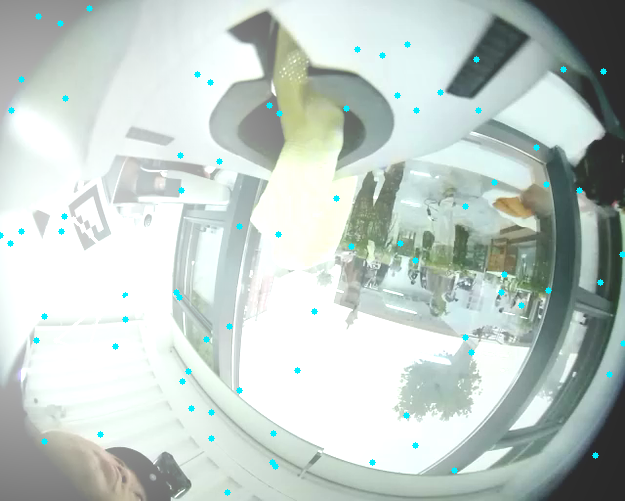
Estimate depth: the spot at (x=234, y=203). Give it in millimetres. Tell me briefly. Roughly 732 mm from the viewpoint.
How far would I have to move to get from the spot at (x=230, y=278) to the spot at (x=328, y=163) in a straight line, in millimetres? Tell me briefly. Best guess: 883 mm.
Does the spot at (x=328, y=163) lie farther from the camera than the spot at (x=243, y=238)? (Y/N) N.
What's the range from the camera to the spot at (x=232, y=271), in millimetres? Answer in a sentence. I'd estimate 797 mm.
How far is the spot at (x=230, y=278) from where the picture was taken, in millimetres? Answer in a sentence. The depth is 796 mm.
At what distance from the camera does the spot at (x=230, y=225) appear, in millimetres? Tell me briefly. Somewhere near 736 mm.
